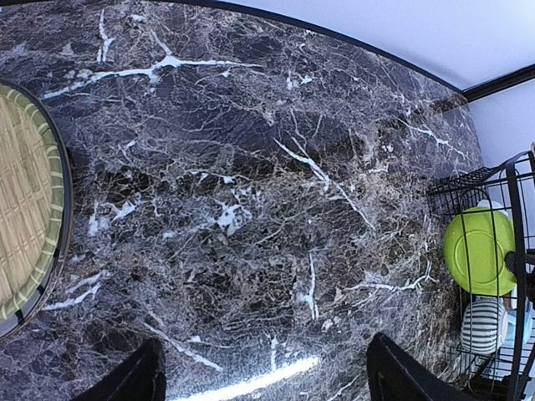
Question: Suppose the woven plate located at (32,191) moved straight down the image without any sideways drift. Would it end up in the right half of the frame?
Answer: no

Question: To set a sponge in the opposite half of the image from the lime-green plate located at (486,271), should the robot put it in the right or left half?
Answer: left

